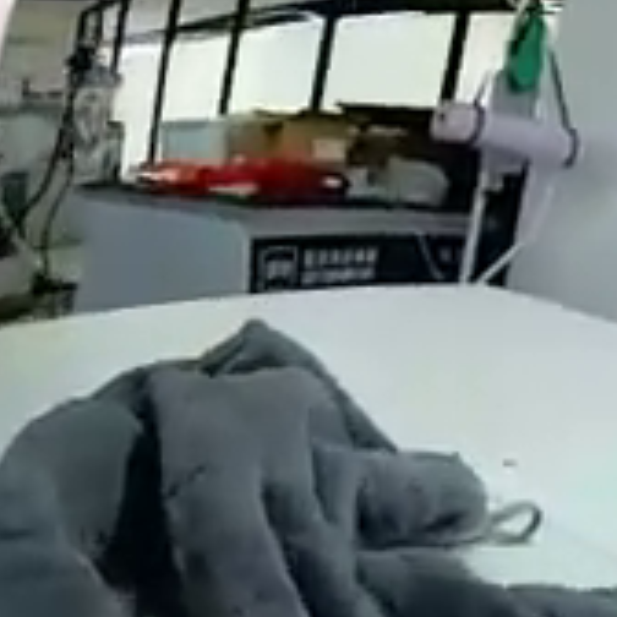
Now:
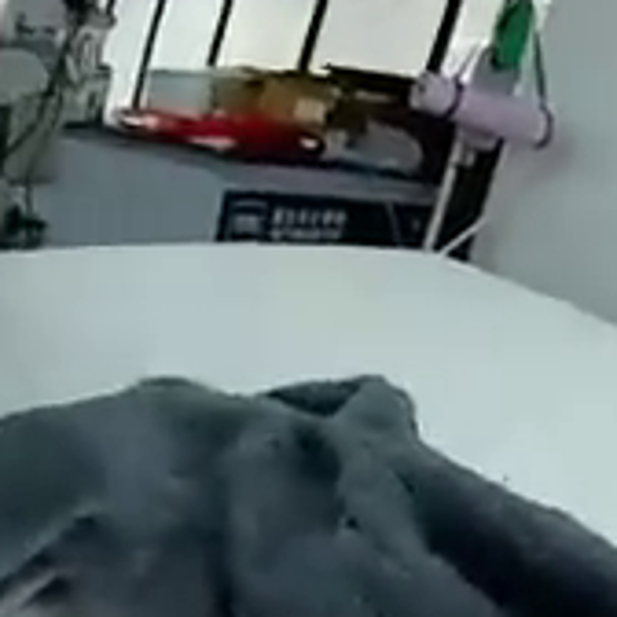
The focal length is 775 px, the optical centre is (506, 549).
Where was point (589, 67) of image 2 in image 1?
[605, 83]
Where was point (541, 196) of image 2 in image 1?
[575, 217]
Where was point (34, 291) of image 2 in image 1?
[57, 353]
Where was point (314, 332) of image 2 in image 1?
[377, 383]
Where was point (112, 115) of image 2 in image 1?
[129, 172]
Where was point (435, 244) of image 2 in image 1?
[471, 274]
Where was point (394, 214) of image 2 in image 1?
[427, 247]
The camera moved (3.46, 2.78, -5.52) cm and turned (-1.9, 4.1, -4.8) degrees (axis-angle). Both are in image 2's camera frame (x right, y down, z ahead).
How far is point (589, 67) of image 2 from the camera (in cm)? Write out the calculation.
In image 1: (605, 83)
Lens distortion: too large to triangulate
Depth: about 241.8 cm
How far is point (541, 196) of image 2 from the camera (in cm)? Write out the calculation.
In image 1: (575, 217)
Lens distortion: too large to triangulate
Depth: about 267.0 cm
